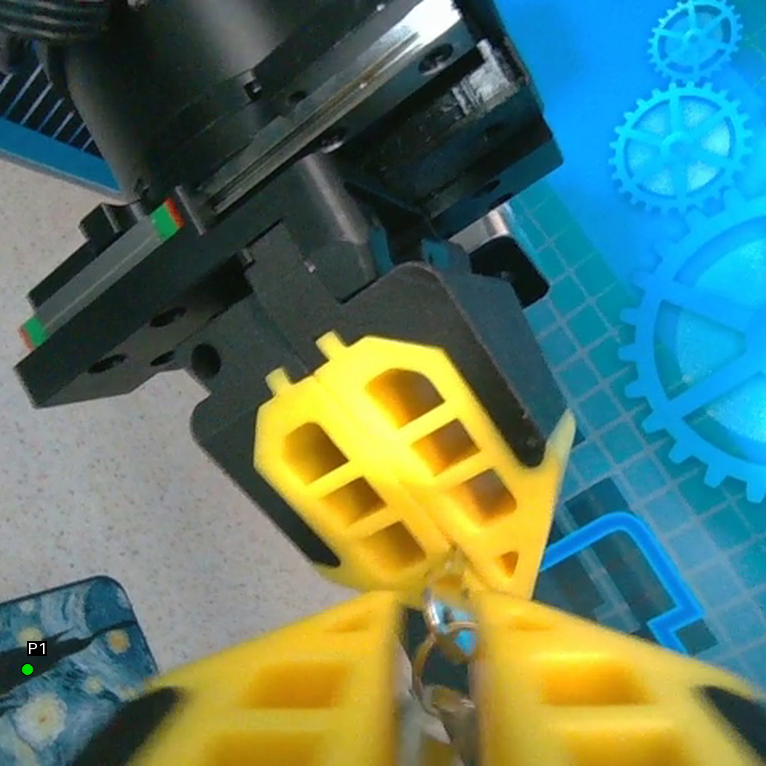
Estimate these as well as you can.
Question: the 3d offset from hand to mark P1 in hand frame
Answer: 0.20 metres left; 0.19 metres down; 0.14 metres forward

